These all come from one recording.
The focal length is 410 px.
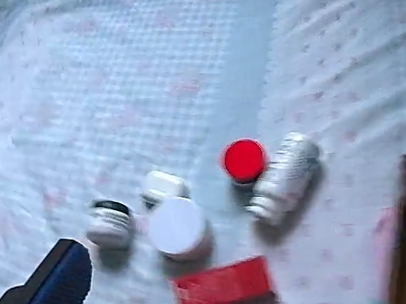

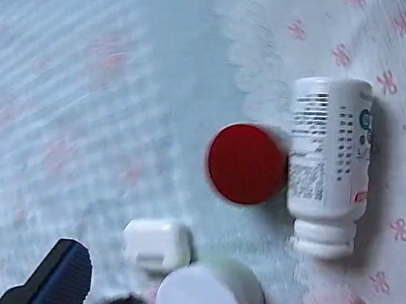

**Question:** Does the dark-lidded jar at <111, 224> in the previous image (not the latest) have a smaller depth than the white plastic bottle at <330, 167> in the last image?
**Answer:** no

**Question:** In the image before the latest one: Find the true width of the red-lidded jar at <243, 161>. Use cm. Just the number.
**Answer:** 5.3

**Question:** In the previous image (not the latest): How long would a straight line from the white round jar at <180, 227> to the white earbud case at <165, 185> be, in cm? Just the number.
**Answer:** 7.6

